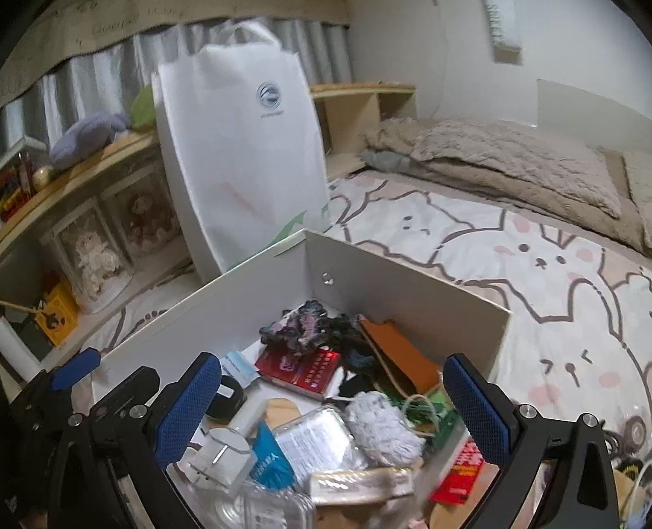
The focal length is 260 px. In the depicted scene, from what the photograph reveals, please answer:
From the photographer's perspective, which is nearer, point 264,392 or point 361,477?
point 361,477

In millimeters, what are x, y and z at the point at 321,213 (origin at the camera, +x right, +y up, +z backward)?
(-9, 98, -498)

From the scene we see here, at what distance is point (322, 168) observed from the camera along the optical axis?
48.5cm

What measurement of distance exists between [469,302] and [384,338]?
95 mm

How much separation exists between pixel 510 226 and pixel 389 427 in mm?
504

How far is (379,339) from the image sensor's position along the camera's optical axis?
10.15 inches

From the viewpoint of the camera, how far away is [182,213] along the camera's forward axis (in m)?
0.344

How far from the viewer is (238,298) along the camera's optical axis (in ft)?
0.950

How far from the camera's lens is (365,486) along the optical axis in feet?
0.416

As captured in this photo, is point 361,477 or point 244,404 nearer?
point 361,477

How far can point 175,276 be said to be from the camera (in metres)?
0.460

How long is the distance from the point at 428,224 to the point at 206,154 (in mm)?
430

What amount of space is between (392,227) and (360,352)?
318 mm

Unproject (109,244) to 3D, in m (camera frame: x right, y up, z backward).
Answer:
(-0.486, 0.053, -0.441)

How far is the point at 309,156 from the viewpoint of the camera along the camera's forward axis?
16.97 inches

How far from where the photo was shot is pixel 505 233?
45.7 centimetres

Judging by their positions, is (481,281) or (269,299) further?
(481,281)

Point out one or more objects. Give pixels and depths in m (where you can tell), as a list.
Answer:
- box (203, 302): 0.255 m
- clear packet (318, 438)
- white fluffy ball (382, 425): 0.182 m
